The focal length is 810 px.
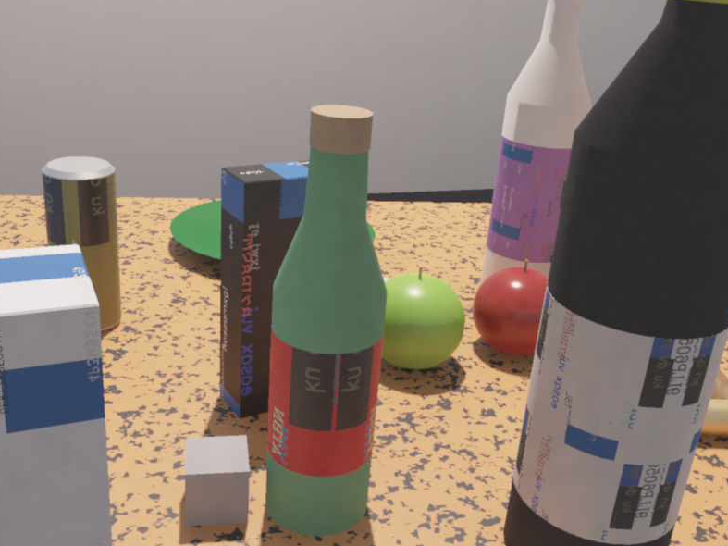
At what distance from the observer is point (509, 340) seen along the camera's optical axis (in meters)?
0.639

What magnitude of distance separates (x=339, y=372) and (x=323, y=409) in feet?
0.076

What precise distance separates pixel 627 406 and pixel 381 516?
16.7 cm

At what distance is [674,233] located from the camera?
34.0cm

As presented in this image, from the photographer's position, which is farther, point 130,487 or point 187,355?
point 187,355

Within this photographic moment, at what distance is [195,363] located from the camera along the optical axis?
61.6 centimetres

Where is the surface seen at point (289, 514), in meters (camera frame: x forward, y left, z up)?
(0.447, 0.041, -0.134)

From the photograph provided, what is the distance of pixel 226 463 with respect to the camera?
0.447m

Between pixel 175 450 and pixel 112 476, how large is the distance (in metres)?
0.043

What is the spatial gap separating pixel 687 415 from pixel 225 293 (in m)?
0.298

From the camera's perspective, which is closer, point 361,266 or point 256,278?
point 361,266

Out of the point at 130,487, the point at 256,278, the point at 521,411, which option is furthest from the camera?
the point at 521,411

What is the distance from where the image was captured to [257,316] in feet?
1.727

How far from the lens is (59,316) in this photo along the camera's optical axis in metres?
0.278

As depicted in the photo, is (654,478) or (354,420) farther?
(354,420)

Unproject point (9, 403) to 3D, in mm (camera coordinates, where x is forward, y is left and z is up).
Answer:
(283, 124, -46)

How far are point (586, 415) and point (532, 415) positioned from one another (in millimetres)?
38

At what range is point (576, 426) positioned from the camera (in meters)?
0.387

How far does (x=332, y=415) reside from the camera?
0.419m

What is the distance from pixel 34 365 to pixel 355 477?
0.697 feet

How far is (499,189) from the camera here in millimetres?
757

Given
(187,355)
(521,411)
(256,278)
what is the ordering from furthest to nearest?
(187,355)
(521,411)
(256,278)

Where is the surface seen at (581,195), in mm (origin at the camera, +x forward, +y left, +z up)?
(363, -98, 35)
